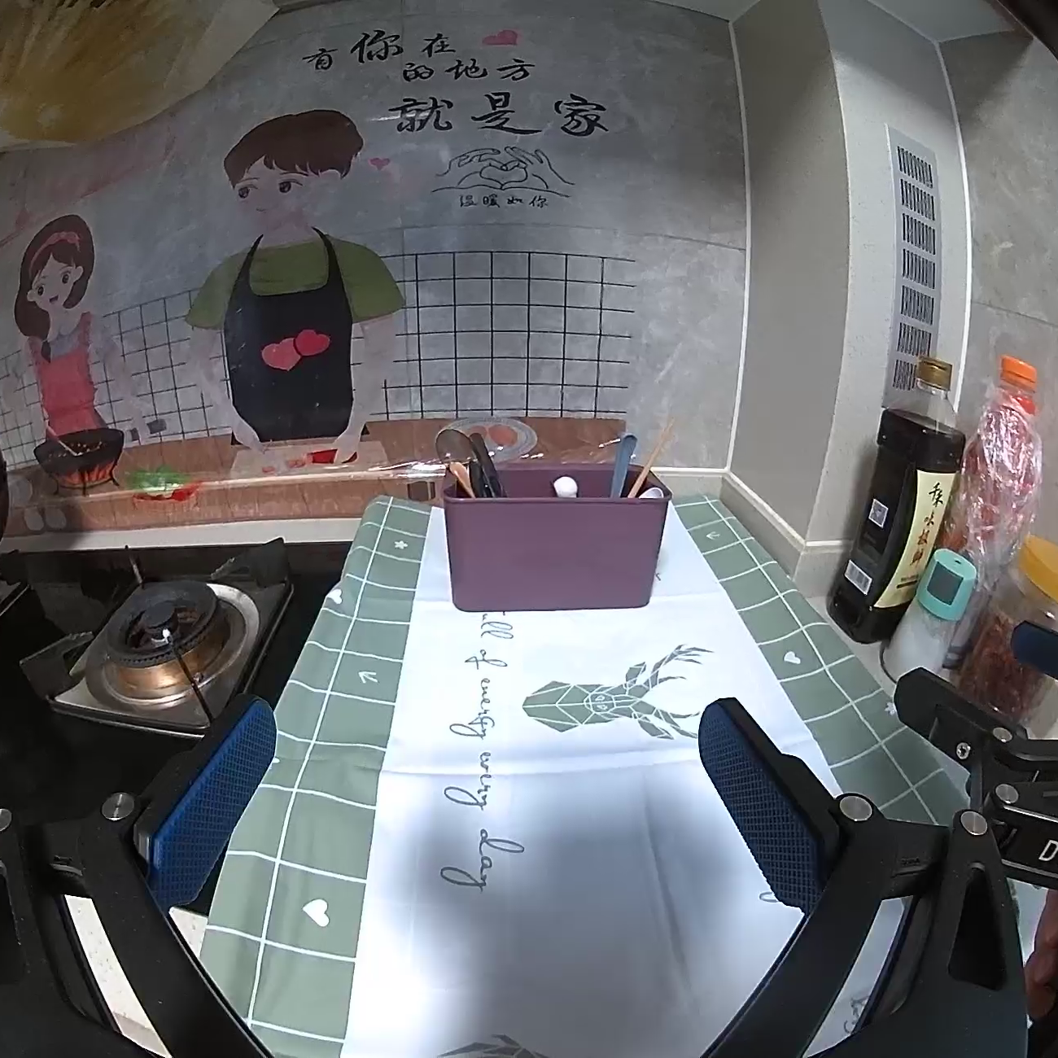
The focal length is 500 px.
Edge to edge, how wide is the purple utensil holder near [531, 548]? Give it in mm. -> 181 mm
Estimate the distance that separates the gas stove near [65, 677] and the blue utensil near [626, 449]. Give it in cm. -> 53.2 cm
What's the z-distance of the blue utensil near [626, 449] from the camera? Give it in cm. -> 41.4 cm
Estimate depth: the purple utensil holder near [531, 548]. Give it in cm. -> 41.1 cm
